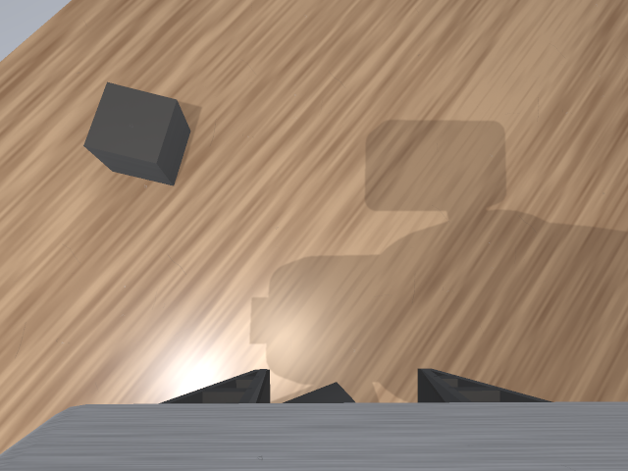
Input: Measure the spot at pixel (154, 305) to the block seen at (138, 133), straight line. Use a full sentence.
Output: The distance separating the spot at pixel (154, 305) and the block seen at (138, 133) is roughly 101 millimetres.
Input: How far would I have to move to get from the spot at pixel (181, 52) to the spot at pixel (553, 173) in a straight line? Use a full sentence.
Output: distance from the spot at pixel (181, 52) to the spot at pixel (553, 173) is roughly 277 millimetres
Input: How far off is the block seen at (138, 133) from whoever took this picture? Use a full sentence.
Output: From the viewpoint of this photo, the block seen at (138, 133) is 217 millimetres away.
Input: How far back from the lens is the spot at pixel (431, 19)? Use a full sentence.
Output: From where the picture was taken, the spot at pixel (431, 19) is about 299 millimetres away.
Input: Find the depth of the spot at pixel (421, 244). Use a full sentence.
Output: The range from the camera to the spot at pixel (421, 244) is 263 millimetres.
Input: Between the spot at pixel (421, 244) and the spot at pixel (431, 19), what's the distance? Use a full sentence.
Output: Between the spot at pixel (421, 244) and the spot at pixel (431, 19), the distance is 175 millimetres.
